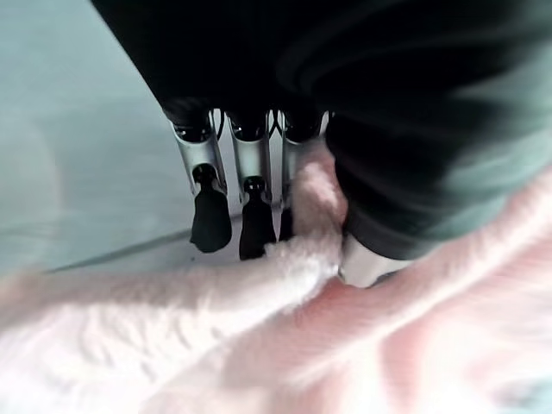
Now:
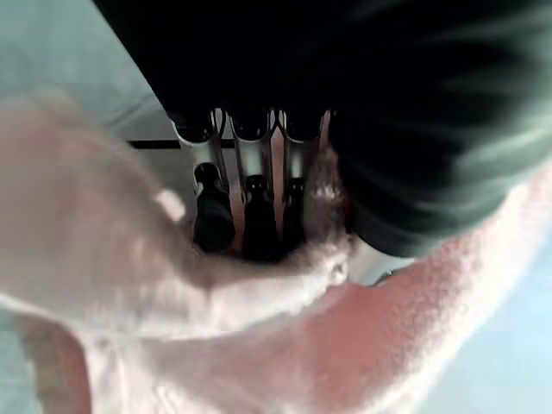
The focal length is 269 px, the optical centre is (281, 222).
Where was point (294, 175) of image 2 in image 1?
on the gripper
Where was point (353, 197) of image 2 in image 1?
on the gripper
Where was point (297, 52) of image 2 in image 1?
on the gripper
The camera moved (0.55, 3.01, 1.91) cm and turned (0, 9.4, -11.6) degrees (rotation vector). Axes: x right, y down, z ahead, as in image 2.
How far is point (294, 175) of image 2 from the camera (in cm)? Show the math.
In image 1: it moves with the camera, so can't triangulate
Estimated depth: about 14.0 cm
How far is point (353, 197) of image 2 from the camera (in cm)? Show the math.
In image 1: it moves with the camera, so can't triangulate
Estimated depth: about 10.2 cm
